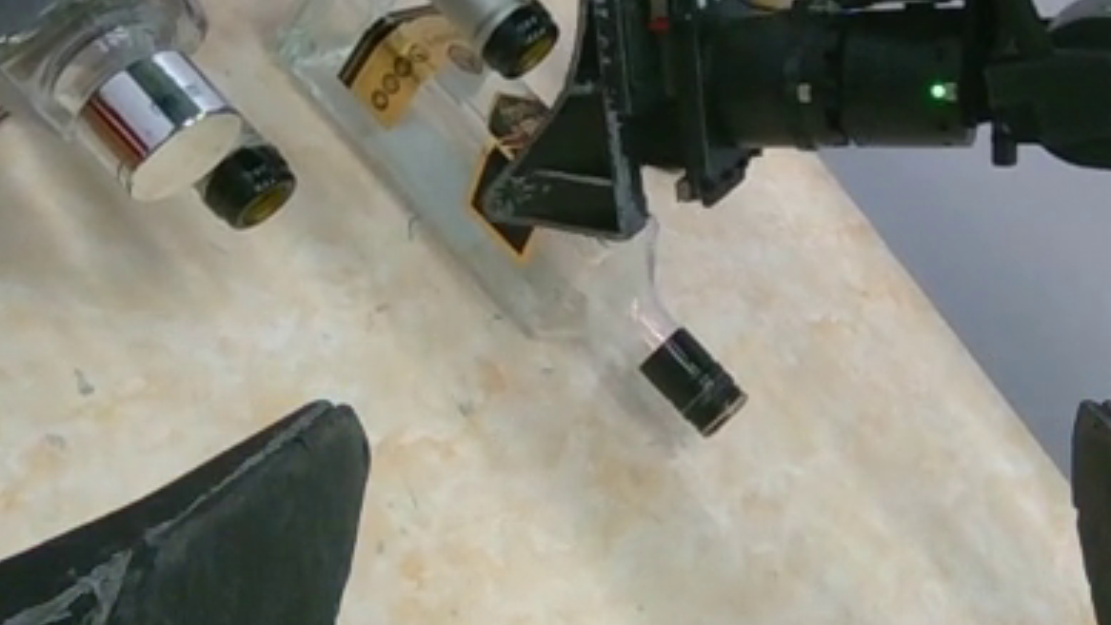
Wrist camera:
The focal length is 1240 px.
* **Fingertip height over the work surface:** 10.8 in
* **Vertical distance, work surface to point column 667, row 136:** 5.1 in
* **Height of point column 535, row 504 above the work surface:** 0.0 in
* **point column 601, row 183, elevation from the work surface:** 4.1 in
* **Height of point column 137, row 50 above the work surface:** 6.1 in
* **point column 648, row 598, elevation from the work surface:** 0.0 in
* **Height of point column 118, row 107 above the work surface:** 5.8 in
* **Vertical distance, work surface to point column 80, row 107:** 5.5 in
